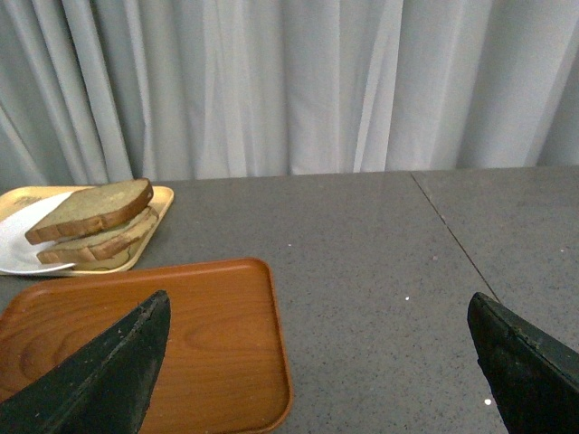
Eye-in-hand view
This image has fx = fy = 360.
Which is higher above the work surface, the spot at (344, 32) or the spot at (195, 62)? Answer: The spot at (344, 32)
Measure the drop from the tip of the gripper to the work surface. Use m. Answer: 0.24 meters
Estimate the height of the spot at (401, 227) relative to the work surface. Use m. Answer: 0.00 meters
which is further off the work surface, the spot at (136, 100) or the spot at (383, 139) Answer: The spot at (136, 100)
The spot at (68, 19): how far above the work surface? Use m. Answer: 0.28 meters
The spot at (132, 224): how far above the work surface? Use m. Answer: 0.06 meters
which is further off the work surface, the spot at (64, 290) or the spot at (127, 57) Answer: The spot at (127, 57)
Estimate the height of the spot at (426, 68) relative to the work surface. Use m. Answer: 0.20 meters
